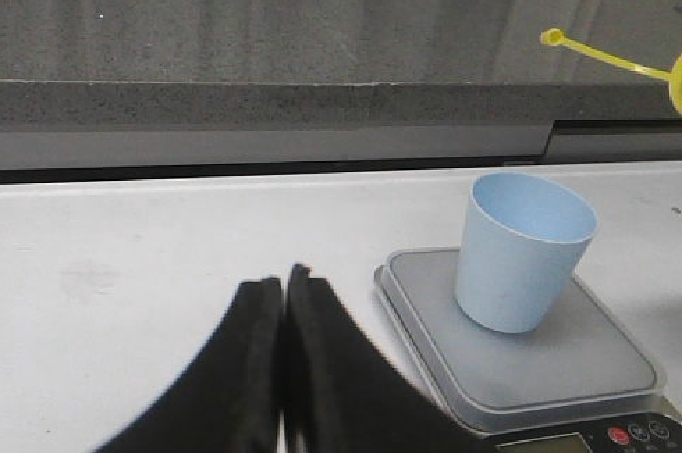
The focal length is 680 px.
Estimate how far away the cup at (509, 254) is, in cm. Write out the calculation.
Real size ≈ 10.1 cm
Opposite edges: (477, 321), (547, 180)
Size in the image = √((547 − 477)² + (321 − 180)²) = 157 px
Depth = focal length × real size ÷ size in the image = 680 × 10.1 ÷ 157 = 43.7 cm
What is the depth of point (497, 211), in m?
0.452
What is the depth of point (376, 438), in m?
0.070
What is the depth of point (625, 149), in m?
0.756
